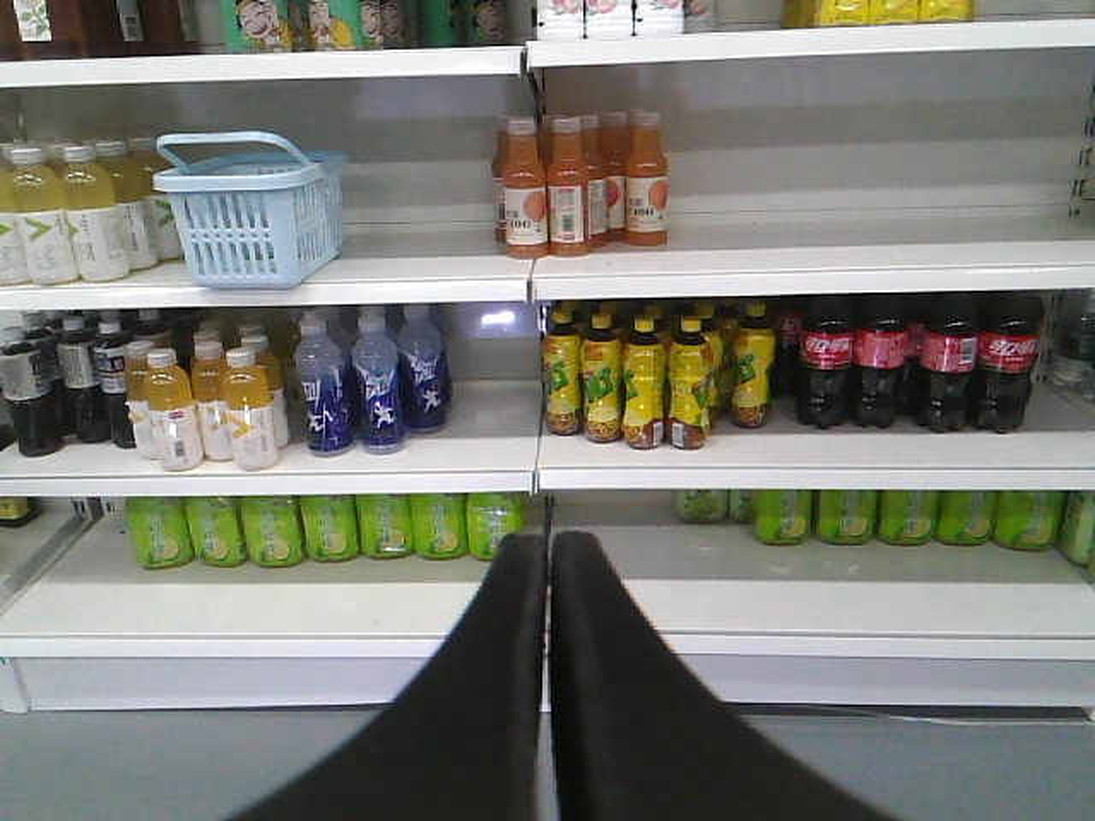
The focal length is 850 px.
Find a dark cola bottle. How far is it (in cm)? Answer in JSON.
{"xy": [827, 324], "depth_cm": 131.3}
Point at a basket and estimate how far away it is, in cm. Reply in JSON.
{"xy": [257, 214], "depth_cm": 110.3}
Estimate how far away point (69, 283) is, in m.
1.212
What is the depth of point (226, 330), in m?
1.406
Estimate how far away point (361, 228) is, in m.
1.500
